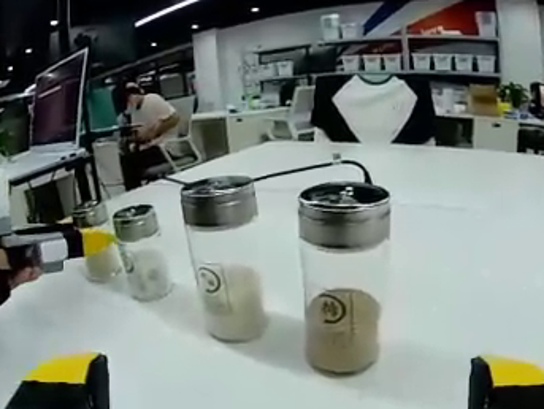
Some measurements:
Of pixel (89, 378) and pixel (463, 26), the more distant from the viewpoint is pixel (463, 26).
The vector from pixel (16, 249) to pixel (268, 325) has a length of 9.8 inches.
Pixel (16, 249) appears at a camera distance of 9.8 inches.
